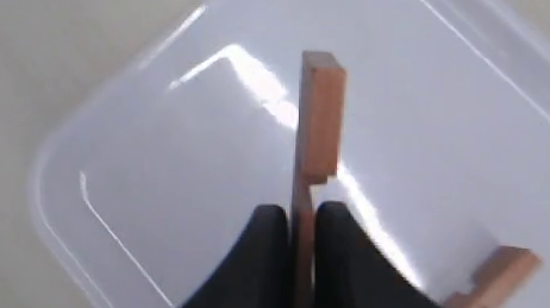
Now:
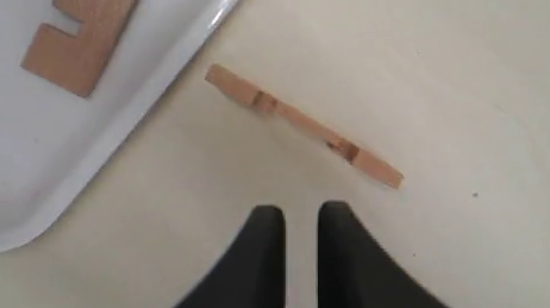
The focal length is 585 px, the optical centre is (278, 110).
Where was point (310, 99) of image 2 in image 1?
out of view
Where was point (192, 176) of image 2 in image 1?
out of view
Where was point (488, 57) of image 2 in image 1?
out of view
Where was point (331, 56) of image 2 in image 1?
out of view
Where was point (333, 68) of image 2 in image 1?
out of view
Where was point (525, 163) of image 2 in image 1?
out of view
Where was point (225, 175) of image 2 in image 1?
out of view
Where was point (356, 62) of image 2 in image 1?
out of view
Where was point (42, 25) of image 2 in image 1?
out of view
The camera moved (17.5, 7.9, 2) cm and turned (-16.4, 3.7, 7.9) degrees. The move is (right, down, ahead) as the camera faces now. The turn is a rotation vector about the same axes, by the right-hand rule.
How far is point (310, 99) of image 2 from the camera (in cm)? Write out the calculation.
Same point in image 1: out of view, so can't triangulate
Estimated depth ≈ 21.9 cm
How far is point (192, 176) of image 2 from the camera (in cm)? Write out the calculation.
Same point in image 1: out of view, so can't triangulate
Estimated depth ≈ 21.9 cm
